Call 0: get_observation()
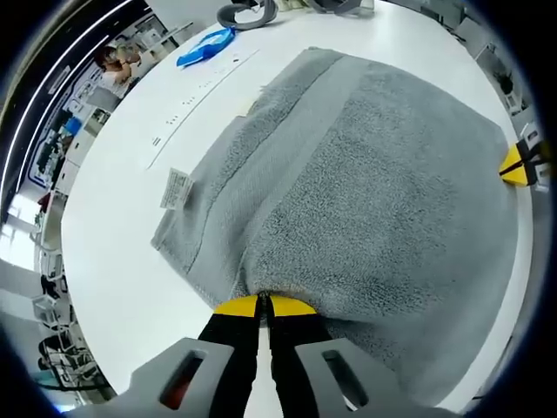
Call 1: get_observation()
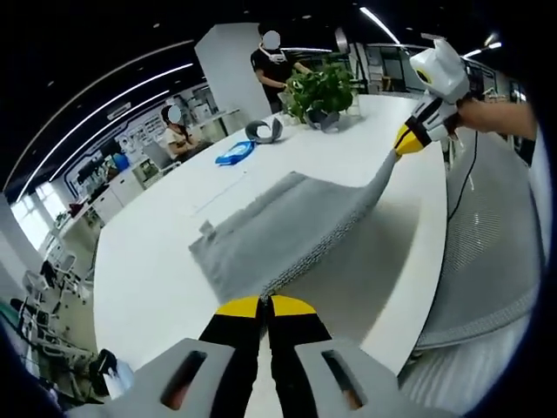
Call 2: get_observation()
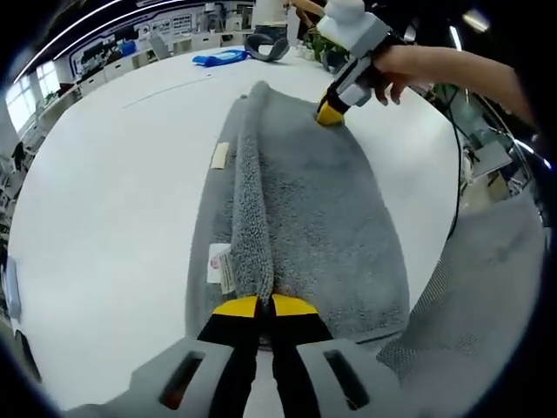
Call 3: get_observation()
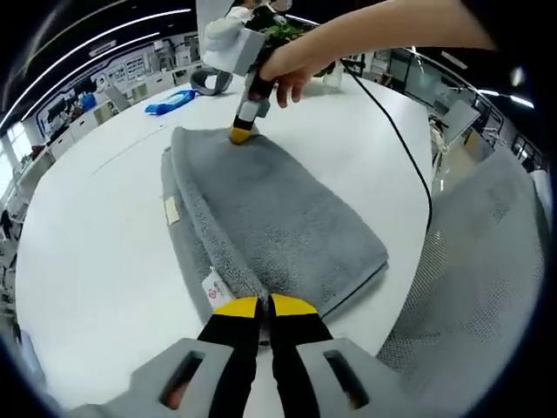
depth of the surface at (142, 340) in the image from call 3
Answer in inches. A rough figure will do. 4 inches or so.
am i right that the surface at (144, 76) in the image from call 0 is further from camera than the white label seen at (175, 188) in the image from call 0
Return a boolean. true
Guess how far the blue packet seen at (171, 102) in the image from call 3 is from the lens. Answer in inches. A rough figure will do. Estimated at 18 inches.
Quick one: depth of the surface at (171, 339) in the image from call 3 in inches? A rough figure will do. 5 inches, roughly.
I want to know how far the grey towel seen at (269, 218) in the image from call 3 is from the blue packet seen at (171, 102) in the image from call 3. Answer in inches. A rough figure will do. About 23 inches apart.
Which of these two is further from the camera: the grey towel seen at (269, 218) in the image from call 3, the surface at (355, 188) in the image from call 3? The surface at (355, 188) in the image from call 3 is deeper.
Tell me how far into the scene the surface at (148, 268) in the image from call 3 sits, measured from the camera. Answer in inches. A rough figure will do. Its depth is about 6 inches.
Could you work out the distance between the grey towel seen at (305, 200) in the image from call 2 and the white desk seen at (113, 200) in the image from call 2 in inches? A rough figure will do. It comes to 8 inches.
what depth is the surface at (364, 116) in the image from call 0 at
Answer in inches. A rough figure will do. I'd estimate 5 inches.
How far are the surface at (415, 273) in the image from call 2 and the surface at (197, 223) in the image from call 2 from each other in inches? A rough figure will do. Roughly 9 inches.
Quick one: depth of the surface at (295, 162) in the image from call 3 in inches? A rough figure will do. 10 inches from the camera.
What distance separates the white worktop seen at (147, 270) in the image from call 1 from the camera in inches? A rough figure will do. I'd say 15 inches.
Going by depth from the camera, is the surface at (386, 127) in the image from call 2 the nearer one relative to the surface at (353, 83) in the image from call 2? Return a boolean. false
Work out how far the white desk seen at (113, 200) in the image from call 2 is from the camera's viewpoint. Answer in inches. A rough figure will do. The depth is 6 inches.
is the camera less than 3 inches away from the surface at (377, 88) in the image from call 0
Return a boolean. false
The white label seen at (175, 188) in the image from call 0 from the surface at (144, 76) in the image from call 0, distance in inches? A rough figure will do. I'd say 30 inches.
